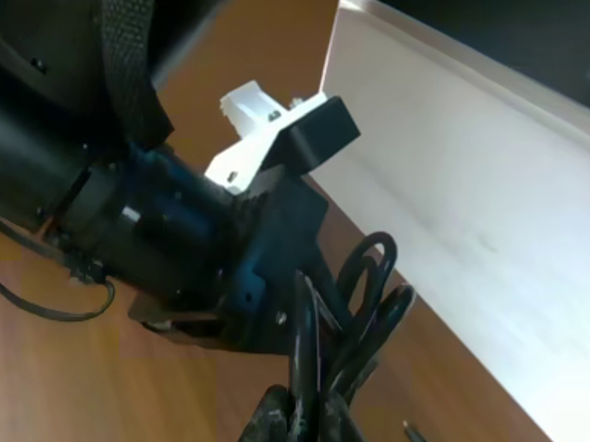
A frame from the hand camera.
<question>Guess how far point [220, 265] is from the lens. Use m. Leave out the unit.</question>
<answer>0.19</answer>
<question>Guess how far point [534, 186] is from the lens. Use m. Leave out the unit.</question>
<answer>0.65</answer>
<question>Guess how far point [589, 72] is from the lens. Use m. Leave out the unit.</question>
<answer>0.62</answer>
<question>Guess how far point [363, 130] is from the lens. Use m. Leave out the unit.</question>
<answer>0.96</answer>
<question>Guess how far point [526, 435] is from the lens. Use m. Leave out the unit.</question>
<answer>0.66</answer>
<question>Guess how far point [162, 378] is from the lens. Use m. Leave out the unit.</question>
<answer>0.64</answer>
